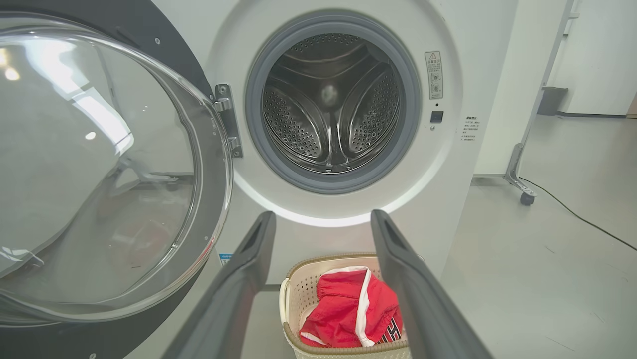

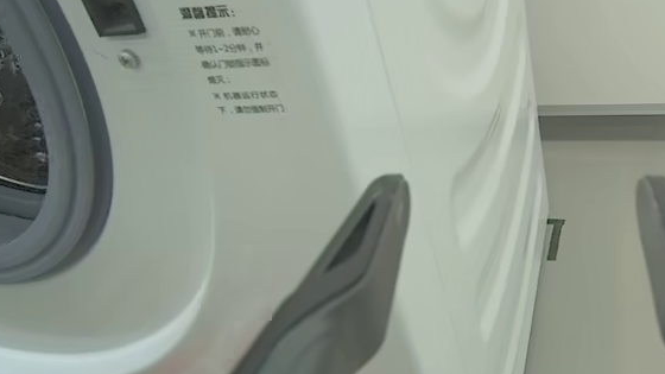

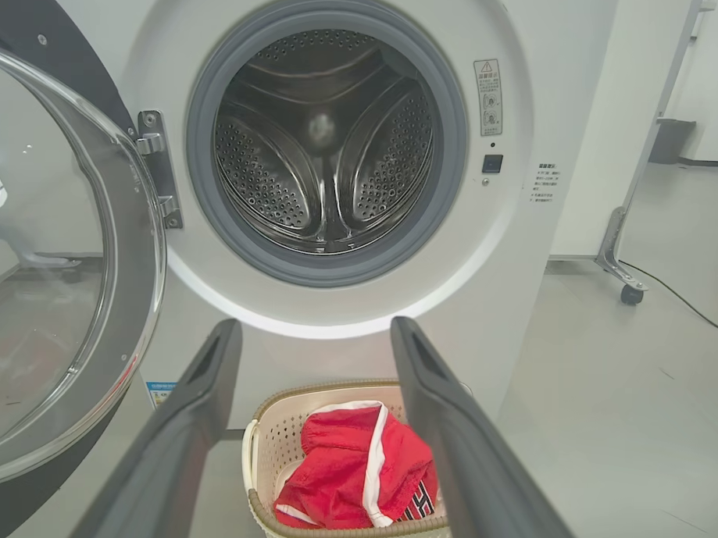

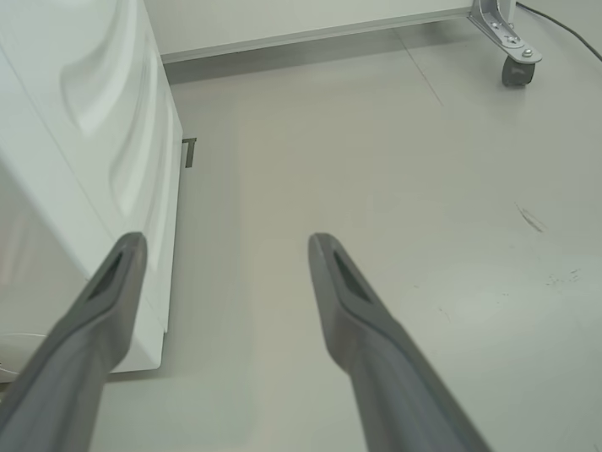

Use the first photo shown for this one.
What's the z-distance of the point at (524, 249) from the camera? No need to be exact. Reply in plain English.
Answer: Relative to the camera, the point at (524, 249) sits at a depth of 819 mm.
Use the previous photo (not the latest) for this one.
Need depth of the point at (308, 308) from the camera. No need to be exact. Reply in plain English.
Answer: The photo places the point at (308, 308) at a depth of 466 mm.
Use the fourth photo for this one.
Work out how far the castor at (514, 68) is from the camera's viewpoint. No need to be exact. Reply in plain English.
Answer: Relative to the camera, the castor at (514, 68) sits at a depth of 658 mm.
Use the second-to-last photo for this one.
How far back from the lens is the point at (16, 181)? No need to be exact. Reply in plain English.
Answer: The estimated depth of the point at (16, 181) from the camera is 196 mm.
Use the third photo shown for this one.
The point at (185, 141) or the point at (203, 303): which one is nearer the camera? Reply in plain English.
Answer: Between the point at (185, 141) and the point at (203, 303), the lens is nearest to the point at (185, 141).
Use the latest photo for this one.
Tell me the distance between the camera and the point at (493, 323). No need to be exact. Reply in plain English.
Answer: The point at (493, 323) appears at a camera distance of 434 mm.
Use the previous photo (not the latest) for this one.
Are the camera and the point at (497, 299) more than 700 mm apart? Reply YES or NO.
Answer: NO.
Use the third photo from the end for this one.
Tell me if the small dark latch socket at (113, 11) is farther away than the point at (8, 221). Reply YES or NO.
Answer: NO.
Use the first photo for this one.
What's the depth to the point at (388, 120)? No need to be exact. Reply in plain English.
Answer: The camera depth at the point at (388, 120) is 453 mm.
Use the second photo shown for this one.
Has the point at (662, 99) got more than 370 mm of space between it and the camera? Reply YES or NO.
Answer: YES.
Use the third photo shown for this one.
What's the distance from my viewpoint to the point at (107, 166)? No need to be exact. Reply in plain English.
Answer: The range from the camera to the point at (107, 166) is 237 mm.
